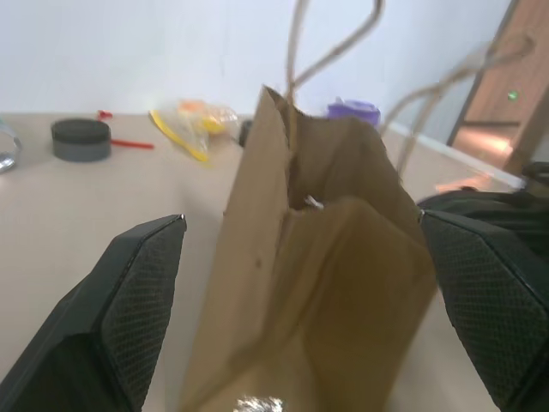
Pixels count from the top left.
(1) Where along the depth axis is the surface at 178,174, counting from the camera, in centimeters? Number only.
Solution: 43.0
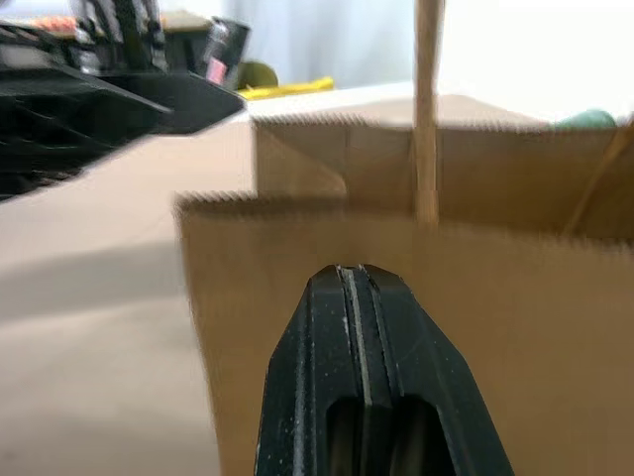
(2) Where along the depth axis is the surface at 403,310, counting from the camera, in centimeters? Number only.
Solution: 6.8
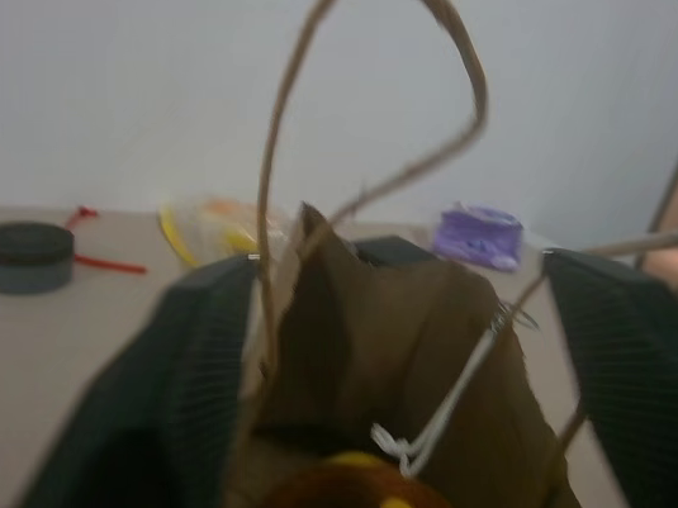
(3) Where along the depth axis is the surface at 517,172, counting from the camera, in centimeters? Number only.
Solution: 82.6
